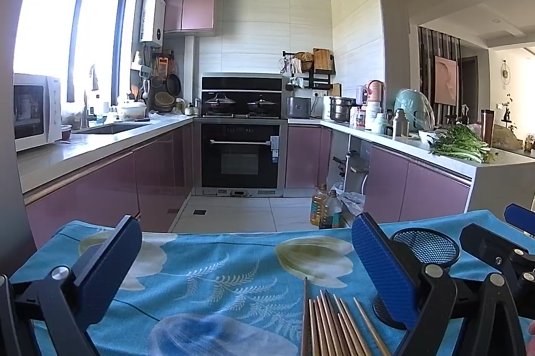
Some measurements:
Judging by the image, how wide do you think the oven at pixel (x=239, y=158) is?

My estimate is 85.4 cm.

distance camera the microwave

Estimated at 62.9 cm.

